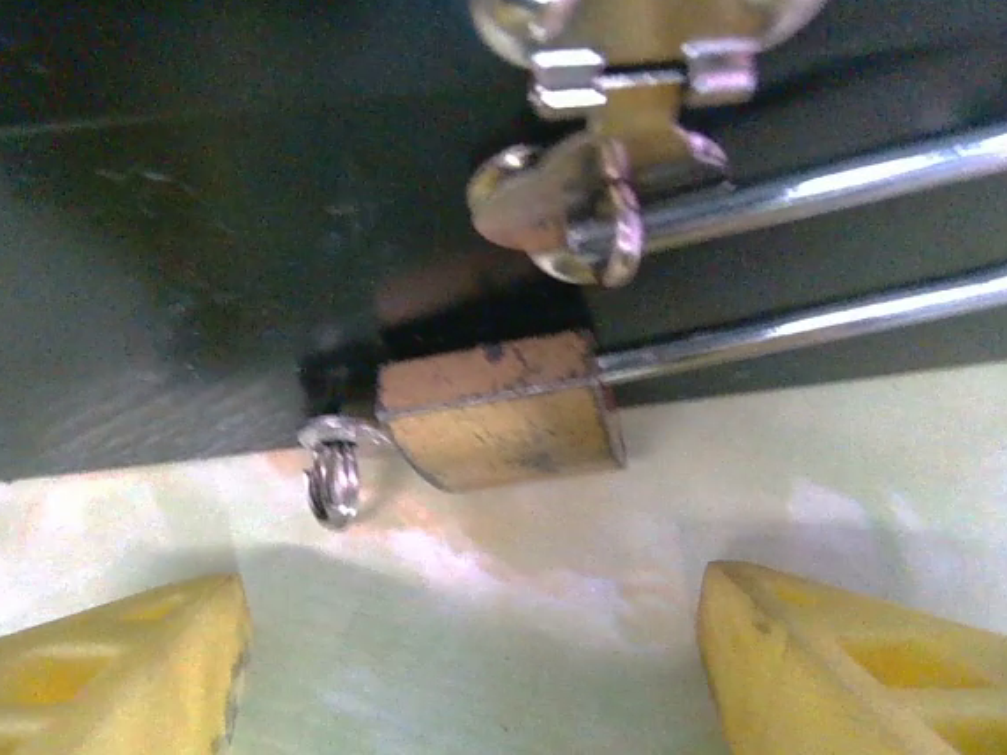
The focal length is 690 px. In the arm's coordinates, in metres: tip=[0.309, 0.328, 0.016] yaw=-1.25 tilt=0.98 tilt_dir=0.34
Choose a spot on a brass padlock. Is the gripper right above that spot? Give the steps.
Brass padlock: pixel (499, 417)
Spot straight below the gripper: (473, 609)
Error right in the image ~ 0.005 m
Error up in the image ~ 0.017 m
Image right, in the arm's axes = (cos(yaw), sin(yaw)) = (cos(-1.25), sin(-1.25)) = (0.315, -0.949)
Image up, in the arm's axes = (-sin(yaw), cos(yaw)) = (0.949, 0.315)
Move = error right * image right + error up * image up = 0.005 * (0.315, -0.949) + 0.017 * (0.949, 0.315) = (0.018, 0.001) m
Goal = tip + move = (0.309, 0.328) + (0.018, 0.001) = (0.327, 0.329) m
Length of the move = sqrt(0.018**2 + 0.001**2) = 0.018 m
Lined up (within 0.02 m)? 0.018 < 0.02, so yes
